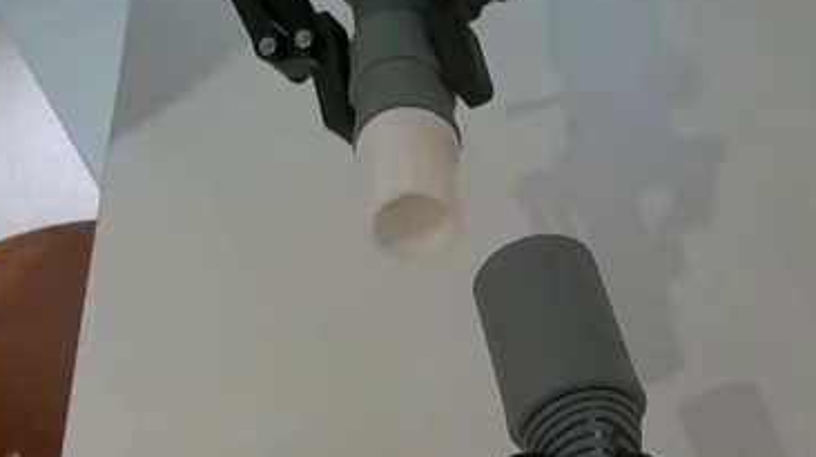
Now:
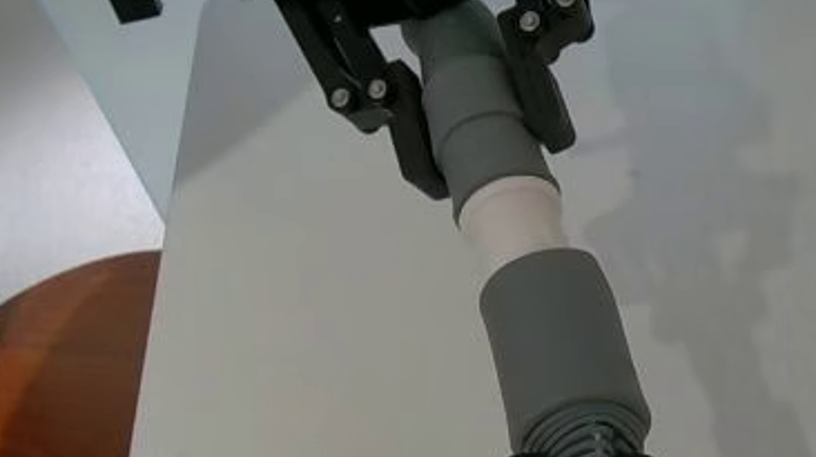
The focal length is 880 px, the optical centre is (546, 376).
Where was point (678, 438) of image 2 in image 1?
hidden
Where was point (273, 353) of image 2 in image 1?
[215, 301]
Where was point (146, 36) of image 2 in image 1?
out of view
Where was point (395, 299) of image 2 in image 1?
[338, 248]
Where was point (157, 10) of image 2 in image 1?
out of view
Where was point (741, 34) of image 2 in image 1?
out of view
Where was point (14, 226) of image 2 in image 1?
out of view
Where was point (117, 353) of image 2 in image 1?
[54, 323]
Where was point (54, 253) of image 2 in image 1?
out of view
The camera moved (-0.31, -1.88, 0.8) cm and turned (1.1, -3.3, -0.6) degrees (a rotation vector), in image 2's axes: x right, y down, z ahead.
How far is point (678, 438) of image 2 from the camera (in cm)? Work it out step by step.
Match in image 1: hidden, so can't triangulate
Estimated depth ≈ 36.9 cm
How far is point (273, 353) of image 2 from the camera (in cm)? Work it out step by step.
Match in image 1: (215, 301)
Lens distortion: small
Corrected for the turn = (215, 301) rotated by (-1.1, 3.3, 0.6) degrees = (273, 316)
Disparity in y = 316 - 353 = -37 px
Pixels from centre = 316 - 376 = -60 px
Depth = (focal length * move down - pixels from centre * move ahead) / disparity = (880 * (-1.88) - (-60) * 0.8) / (-37) = (-1654.4 - (-48)) / (-37) = -1606.4 / (-37) = 43.4 cm
